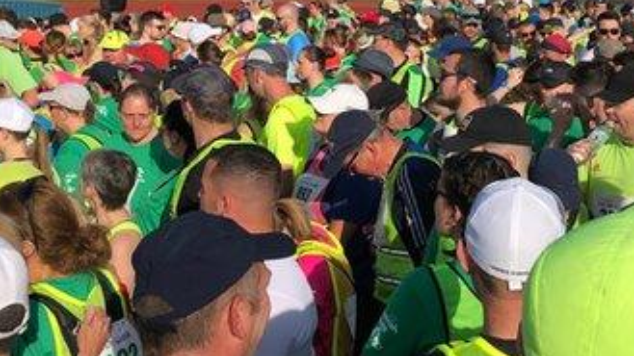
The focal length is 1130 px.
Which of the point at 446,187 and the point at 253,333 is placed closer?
the point at 253,333

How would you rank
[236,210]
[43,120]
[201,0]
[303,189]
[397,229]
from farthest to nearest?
[201,0] → [43,120] → [303,189] → [397,229] → [236,210]

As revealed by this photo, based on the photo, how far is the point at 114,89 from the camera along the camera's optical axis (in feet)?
33.9

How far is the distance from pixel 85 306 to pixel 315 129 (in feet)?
13.5

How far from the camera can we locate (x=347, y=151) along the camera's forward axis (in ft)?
21.0

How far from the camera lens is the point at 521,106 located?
28.9 ft

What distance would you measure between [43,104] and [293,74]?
3434 mm

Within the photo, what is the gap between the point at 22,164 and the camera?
5.54m

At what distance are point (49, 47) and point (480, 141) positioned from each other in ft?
29.6

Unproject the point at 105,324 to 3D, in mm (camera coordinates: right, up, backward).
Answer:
(-766, -531, -4117)

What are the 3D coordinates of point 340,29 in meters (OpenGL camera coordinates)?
(0.34, 2.18, -16.67)

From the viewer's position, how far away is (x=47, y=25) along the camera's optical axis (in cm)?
1697

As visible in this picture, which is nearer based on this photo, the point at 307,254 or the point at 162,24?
the point at 307,254

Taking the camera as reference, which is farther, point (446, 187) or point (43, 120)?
point (43, 120)

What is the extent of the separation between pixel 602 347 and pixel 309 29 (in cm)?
1697

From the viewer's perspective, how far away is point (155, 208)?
284 inches

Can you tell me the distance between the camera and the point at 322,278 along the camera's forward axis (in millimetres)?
4771

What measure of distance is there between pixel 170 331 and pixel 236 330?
6.5 inches

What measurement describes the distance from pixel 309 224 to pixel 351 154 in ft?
4.50

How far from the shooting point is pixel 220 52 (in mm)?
13319

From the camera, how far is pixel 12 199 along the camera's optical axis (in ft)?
14.4

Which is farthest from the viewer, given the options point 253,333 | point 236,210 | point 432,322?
point 236,210

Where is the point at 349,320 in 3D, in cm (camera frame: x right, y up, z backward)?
(14, -62, -493)
